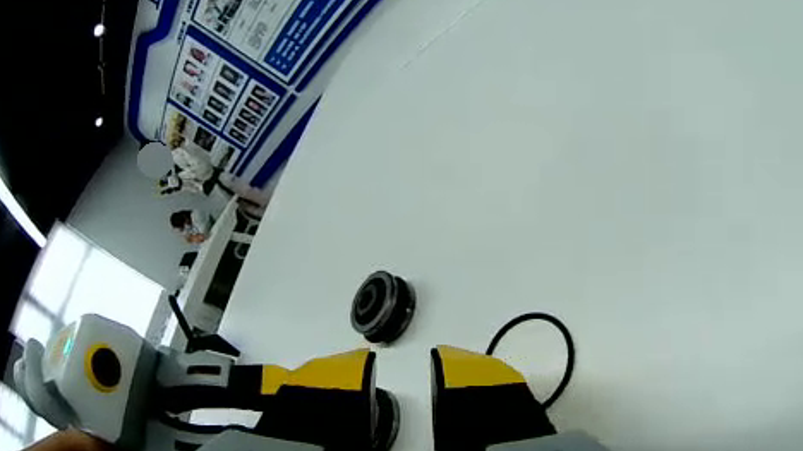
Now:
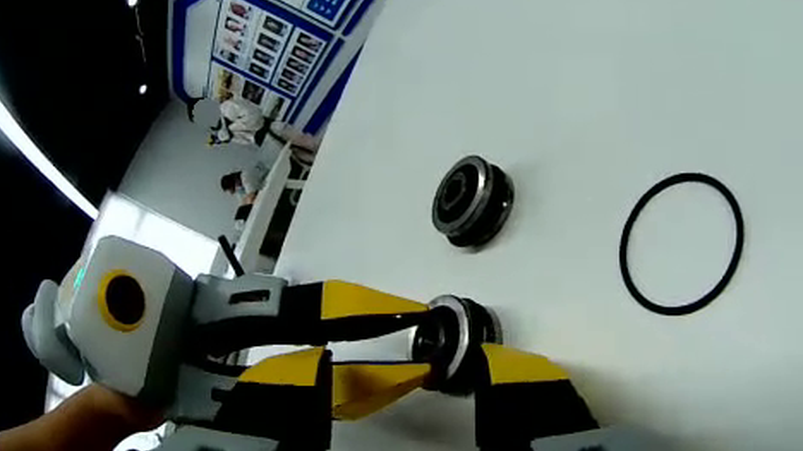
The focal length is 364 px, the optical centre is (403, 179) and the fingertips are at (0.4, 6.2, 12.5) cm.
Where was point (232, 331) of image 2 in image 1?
[189, 395]
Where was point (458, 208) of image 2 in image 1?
[370, 314]
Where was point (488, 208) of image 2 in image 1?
[392, 316]
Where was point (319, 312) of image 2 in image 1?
[260, 388]
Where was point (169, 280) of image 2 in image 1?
[138, 352]
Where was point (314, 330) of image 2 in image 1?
[256, 400]
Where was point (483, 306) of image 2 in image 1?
[388, 394]
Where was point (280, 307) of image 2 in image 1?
[228, 381]
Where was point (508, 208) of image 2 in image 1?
[411, 313]
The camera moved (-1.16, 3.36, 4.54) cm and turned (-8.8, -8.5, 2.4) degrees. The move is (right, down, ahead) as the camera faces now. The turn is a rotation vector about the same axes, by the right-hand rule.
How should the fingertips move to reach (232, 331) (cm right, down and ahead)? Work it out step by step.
Same point in image 1: (189, 395)
Lens distortion: too large to triangulate
Estimated depth ≈ 15.9 cm
Right of the camera ≈ -8.7 cm
Down from the camera ≈ 7.8 cm
Offset = (right, down, depth) − fingertips = (-8.7, 7.8, 15.9) − (0.4, 6.2, 12.5) = (-9.1, 1.6, 3.4) cm
Would the fingertips close on that exact spot? no
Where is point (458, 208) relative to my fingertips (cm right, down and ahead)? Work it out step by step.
Same point in image 1: (370, 314)
Lens distortion: too large to triangulate
Estimated depth ≈ 16.6 cm
Right of the camera = (x − centre x) × depth / focal length = (458 − 403) × 16.6 / 364 = 2.5 cm
Down from the camera = (y − centre y) × depth / focal length = (208 − 179) × 16.6 / 364 = 1.3 cm
Offset = (right, down, depth) − fingertips = (2.5, 1.3, 16.6) − (0.4, 6.2, 12.5) = (2.1, -4.9, 4.1) cm
Would the fingertips close on that exact spot? no
